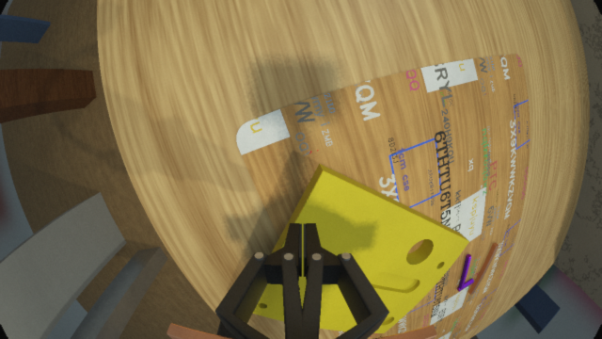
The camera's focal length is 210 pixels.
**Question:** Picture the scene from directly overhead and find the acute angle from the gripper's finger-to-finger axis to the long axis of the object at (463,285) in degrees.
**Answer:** About 72°

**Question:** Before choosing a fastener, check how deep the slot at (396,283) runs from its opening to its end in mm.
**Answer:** About 6mm

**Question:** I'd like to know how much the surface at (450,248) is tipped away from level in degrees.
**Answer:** About 0°

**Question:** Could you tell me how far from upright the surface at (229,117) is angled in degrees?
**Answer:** About 90°

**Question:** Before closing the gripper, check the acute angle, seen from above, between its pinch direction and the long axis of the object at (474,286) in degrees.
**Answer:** About 89°

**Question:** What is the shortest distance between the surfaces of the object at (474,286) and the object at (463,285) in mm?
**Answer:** About 14mm

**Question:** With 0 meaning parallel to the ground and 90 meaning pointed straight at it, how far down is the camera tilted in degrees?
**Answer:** About 73°

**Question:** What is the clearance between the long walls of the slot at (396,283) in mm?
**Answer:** About 23mm

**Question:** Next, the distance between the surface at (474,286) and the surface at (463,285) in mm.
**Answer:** About 48mm

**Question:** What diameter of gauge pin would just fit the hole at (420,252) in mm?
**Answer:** About 32mm

